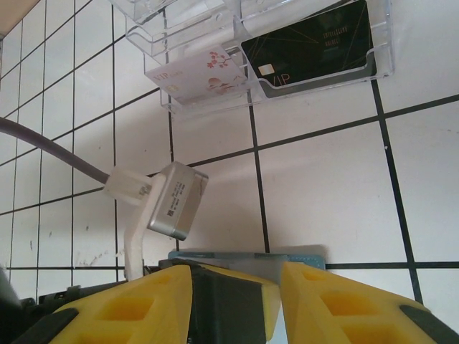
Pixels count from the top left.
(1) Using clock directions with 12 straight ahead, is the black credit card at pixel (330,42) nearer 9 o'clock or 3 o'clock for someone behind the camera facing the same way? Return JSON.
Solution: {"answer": "3 o'clock"}
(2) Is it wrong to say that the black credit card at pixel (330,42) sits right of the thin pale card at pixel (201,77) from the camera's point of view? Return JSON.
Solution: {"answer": "no"}
